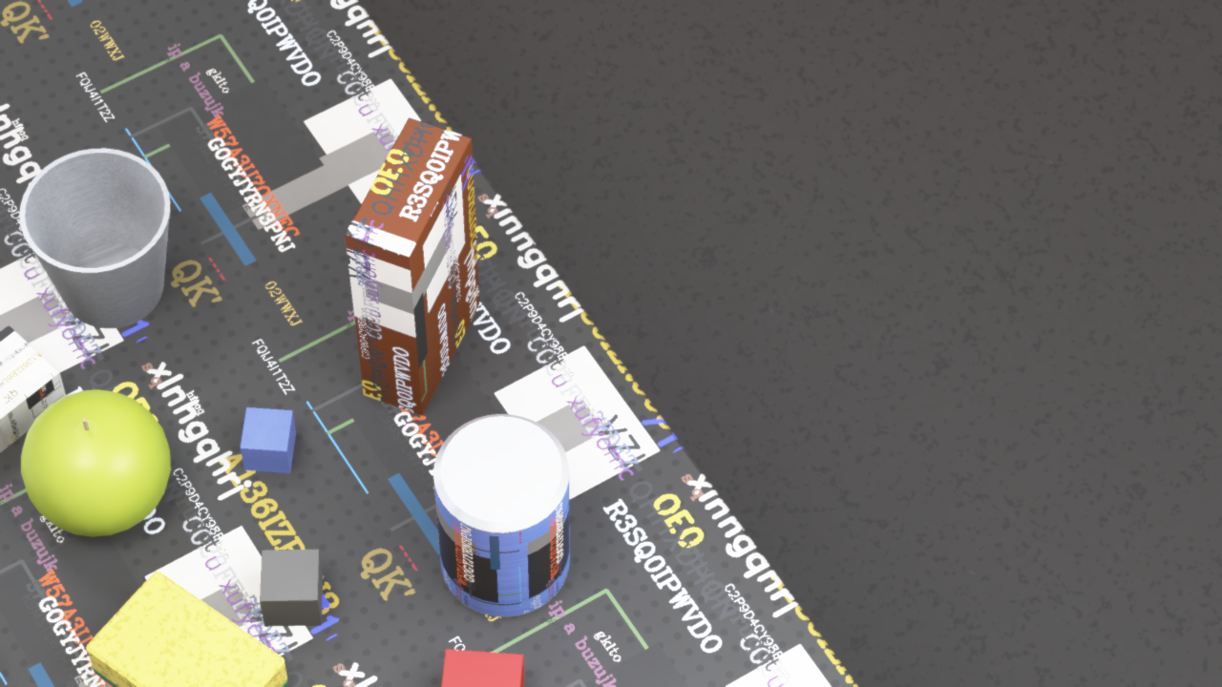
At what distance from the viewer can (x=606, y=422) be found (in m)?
1.840

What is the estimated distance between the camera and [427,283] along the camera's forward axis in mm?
1749

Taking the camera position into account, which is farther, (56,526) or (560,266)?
(560,266)

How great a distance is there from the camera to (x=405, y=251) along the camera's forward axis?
169.4cm

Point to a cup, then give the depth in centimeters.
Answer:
(98,232), 188.8 centimeters

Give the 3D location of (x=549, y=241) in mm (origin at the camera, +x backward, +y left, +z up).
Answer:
(-2892, 57, 94)

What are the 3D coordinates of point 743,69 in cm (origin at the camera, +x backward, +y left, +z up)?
(-299.8, -12.7, 26.4)

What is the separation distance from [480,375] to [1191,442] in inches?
43.57

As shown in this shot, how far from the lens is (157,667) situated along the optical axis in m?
1.718

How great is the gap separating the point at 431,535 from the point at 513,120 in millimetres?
1209

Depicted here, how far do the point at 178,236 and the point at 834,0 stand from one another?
1264mm

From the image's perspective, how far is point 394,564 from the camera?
5.870 feet

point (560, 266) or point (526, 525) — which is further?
point (560, 266)

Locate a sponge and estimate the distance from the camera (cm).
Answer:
(179, 644), 172.6 cm

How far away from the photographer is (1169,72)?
118.14 inches

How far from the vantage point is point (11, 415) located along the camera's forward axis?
180.7cm

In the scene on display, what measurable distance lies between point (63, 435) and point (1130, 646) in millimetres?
1218

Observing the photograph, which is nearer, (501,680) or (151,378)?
(501,680)

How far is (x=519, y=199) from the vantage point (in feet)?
9.567
